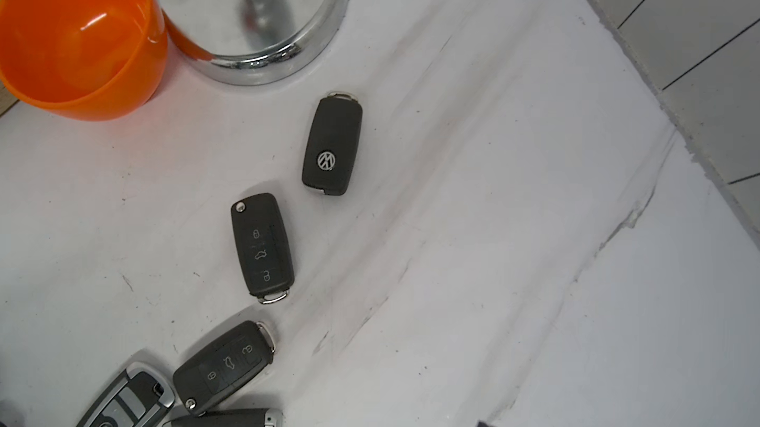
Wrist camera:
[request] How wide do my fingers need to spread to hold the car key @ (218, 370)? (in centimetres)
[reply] 3.4 centimetres.
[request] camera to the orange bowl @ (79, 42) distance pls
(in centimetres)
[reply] 26.4 centimetres.
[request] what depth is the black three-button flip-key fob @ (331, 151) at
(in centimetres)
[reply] 24.4 centimetres.
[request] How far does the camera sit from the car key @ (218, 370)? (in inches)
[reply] 8.9 inches.
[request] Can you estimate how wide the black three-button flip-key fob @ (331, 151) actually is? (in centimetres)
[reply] 3.5 centimetres.
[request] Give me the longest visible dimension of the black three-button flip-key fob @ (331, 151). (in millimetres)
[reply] 68 millimetres.
